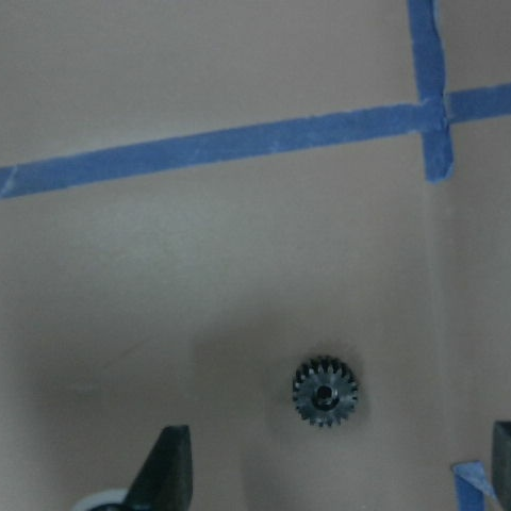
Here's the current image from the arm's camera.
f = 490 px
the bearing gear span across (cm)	2
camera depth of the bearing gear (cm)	17
